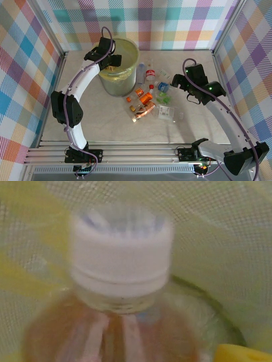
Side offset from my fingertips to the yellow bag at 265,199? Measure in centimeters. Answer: right: 8.1 cm
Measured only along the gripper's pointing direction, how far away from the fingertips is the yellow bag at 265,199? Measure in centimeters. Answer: ~6.1 cm
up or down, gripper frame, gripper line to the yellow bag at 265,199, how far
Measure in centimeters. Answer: up: 4.3 cm
